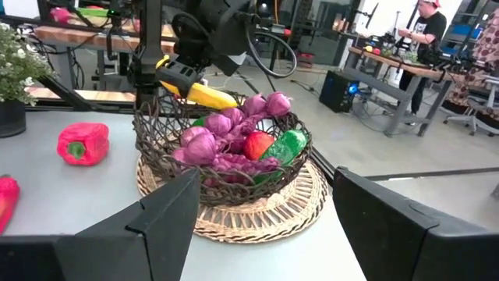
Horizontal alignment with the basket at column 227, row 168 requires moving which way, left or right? Left.
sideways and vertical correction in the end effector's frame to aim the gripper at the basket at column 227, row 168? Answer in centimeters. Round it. Left: 4 cm, down: 11 cm.
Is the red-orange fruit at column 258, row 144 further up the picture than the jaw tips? Yes.
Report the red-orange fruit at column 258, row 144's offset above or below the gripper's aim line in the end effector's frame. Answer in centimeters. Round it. Down: 13 cm.
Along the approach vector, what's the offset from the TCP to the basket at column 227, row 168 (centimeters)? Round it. Approx. 22 cm.
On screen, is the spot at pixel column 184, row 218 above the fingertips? No.
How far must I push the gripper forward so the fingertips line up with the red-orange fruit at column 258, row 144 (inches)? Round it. Approx. 14 in.
